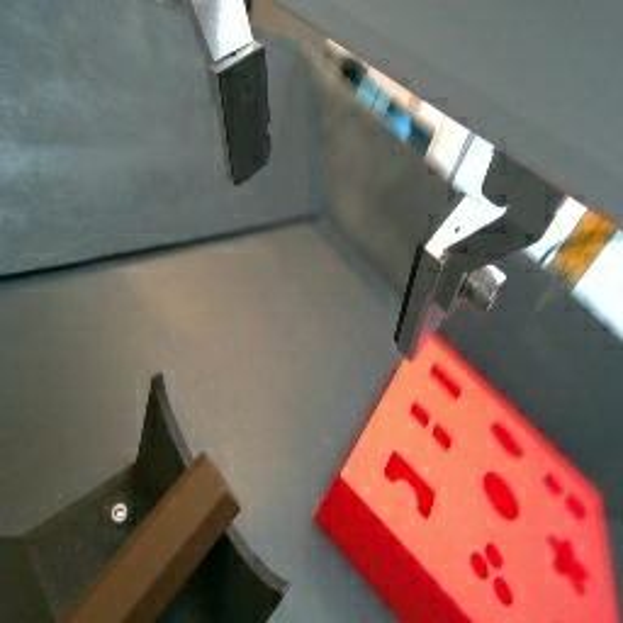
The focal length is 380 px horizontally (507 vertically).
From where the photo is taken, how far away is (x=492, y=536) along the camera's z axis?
0.305 m

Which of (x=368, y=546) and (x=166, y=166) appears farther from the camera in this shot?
(x=166, y=166)

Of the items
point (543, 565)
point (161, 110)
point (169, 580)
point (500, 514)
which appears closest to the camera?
point (169, 580)

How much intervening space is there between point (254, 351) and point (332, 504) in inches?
5.75

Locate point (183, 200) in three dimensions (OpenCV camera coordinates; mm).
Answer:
(-140, -96, 438)

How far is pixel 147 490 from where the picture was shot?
0.257 metres

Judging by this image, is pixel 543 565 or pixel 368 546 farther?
pixel 543 565

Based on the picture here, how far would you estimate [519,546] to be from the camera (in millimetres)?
312

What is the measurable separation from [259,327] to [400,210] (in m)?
0.282

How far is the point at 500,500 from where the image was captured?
35.4 cm

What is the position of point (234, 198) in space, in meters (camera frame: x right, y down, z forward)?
(-0.091, -0.111, 0.498)

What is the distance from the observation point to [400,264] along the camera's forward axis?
57.7cm

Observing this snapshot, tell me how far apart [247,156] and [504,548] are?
0.303m

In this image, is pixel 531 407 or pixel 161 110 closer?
pixel 161 110

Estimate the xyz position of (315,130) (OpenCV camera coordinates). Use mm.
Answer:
(18, -228, 634)

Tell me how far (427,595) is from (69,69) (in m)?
0.453

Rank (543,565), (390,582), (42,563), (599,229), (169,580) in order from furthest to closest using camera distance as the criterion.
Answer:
(599,229), (543,565), (390,582), (42,563), (169,580)

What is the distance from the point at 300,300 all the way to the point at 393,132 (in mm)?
254

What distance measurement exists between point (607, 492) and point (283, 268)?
1.472 ft

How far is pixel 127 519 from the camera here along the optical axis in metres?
0.241

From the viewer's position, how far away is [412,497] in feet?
0.965

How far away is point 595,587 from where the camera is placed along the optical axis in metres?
0.322

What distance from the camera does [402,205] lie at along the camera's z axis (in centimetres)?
57.1
